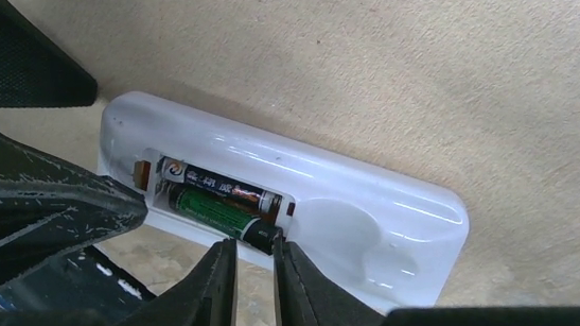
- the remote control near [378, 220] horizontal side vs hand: Right.
